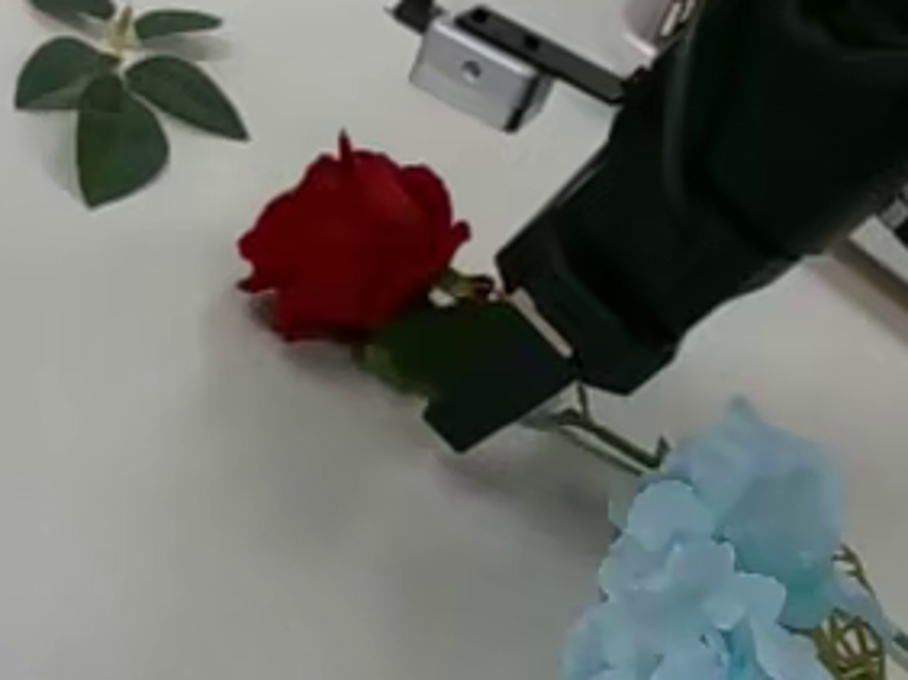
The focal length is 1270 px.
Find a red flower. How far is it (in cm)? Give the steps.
Pixel: (352, 243)
Edge pixels: (272, 319), (429, 171)
Size in pixels = √((429 - 272)² + (319 - 171)²) = 216 px
True size ≈ 7.9 cm
Depth = focal length × true size / size in pixels = 1270 × 7.9 / 216 = 46.4 cm
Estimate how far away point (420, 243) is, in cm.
45.0
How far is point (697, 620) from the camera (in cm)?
37.8
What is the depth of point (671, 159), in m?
0.38
